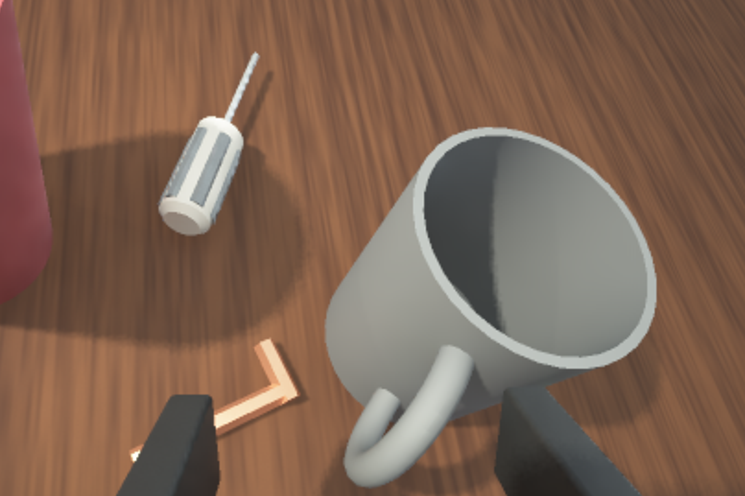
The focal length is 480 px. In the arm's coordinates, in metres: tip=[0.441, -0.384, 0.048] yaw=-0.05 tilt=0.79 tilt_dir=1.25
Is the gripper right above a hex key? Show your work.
Hex key: at (259, 399)
Going straight down, the gripper lands at: (292, 465)
Gap right in the picture: about -0.014 m
Gap up in the picture: about 0.022 m
Picture right, in the arm's axes = (cos(yaw), sin(yaw)) = (cos(-0.05), sin(-0.05)) = (0.999, -0.050)
Picture up, in the arm's axes = (-sin(yaw), cos(yaw)) = (0.050, 0.999)
Move = gap right * picture right + gap up * picture up = -0.014 * (0.999, -0.050) + 0.022 * (0.050, 0.999) = (-0.013, 0.023) m
Target = tip + move = (0.441, -0.384) + (-0.013, 0.023) = (0.428, -0.361) m
Length of the move = sqrt((-0.013)^2 + 0.023^2) = 0.026 m
Lined up (within 0.02 m)? 0.026 >= 0.02, so no
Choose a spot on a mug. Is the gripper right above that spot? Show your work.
Mug: at (509, 266)
Going straight down, the gripper lands at: (292, 465)
Gap right in the picture: about 0.080 m
Gap up in the picture: about 0.072 m
Picture right, in the arm's axes = (cos(yaw), sin(yaw)) = (cos(-0.05), sin(-0.05)) = (0.999, -0.050)
Picture up, in the arm's axes = (-sin(yaw), cos(yaw)) = (0.050, 0.999)
Move = gap right * picture right + gap up * picture up = 0.080 * (0.999, -0.050) + 0.072 * (0.050, 0.999) = (0.084, 0.068) m
Target = tip + move = (0.441, -0.384) + (0.084, 0.068) = (0.525, -0.316) m
Length of the move = sqrt(0.084^2 + 0.068^2) = 0.108 m
Lined up (within 0.02 m)? 0.108 >= 0.02, so no
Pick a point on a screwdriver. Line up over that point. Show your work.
Screwdriver: at (205, 170)
Going straight down, the gripper lands at: (292, 465)
Gap right in the picture: about -0.040 m
Gap up in the picture: about 0.109 m
Picture right, in the arm's axes = (cos(yaw), sin(yaw)) = (cos(-0.05), sin(-0.05)) = (0.999, -0.050)
Picture up, in the arm's axes = (-sin(yaw), cos(yaw)) = (0.050, 0.999)
Move = gap right * picture right + gap up * picture up = -0.040 * (0.999, -0.050) + 0.109 * (0.050, 0.999) = (-0.035, 0.111) m
Target = tip + move = (0.441, -0.384) + (-0.035, 0.111) = (0.406, -0.273) m
Length of the move = sqrt((-0.035)^2 + 0.111^2) = 0.116 m
Lined up before the move (within 0.02 m)? 0.116 >= 0.02, so no
